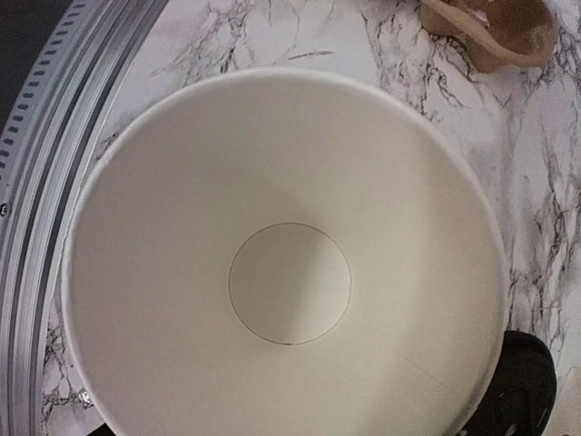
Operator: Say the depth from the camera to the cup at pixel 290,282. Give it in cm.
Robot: 13.4 centimeters
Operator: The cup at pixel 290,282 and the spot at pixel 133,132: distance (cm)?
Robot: 9.2 centimeters
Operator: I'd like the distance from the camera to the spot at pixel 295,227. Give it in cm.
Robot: 13.6 centimeters
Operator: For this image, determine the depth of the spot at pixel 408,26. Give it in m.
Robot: 0.179 meters
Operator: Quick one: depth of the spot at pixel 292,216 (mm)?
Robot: 129 millimeters
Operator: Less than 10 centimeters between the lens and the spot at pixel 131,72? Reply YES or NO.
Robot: NO
